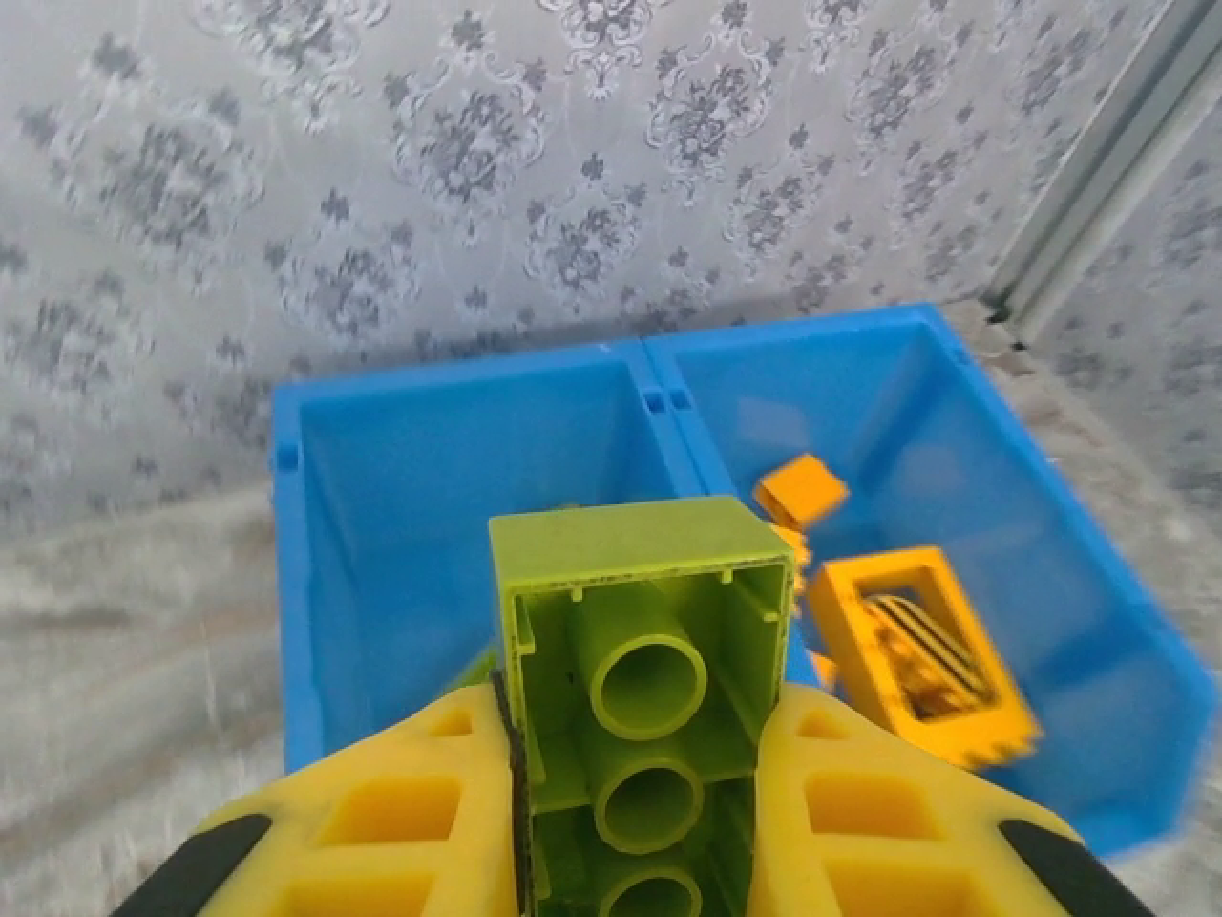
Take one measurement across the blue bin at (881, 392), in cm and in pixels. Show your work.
Real size ~ 25.1 cm
Edges: (766, 326), (1148, 837)
Size in pixels = sqrt((1148 - 766)**2 + (837 - 326)**2) = 638 px
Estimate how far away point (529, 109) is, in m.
0.311
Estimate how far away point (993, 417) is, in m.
0.329
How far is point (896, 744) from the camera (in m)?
0.074
